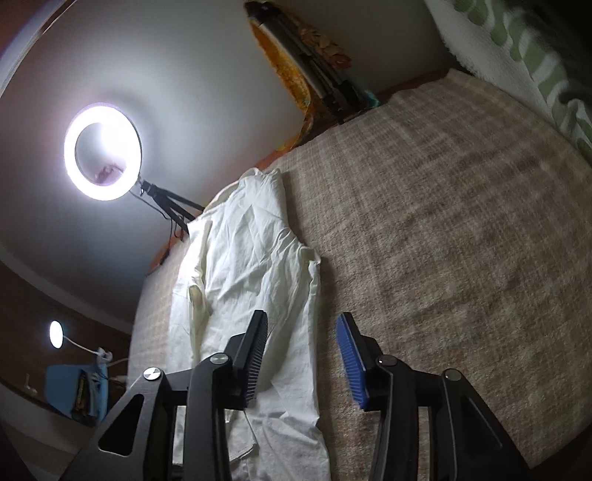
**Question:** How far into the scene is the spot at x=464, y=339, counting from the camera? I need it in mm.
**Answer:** I'd say 132 millimeters.

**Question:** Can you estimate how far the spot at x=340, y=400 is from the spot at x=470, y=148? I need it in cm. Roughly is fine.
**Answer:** Looks like 31 centimeters.

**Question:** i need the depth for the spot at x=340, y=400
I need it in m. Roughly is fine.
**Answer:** Roughly 0.17 meters from the viewpoint.

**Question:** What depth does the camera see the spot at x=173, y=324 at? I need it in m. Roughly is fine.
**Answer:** I'd say 0.38 meters.

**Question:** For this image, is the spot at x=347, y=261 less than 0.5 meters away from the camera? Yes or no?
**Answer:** Yes.

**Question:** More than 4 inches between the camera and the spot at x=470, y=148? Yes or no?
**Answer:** Yes.

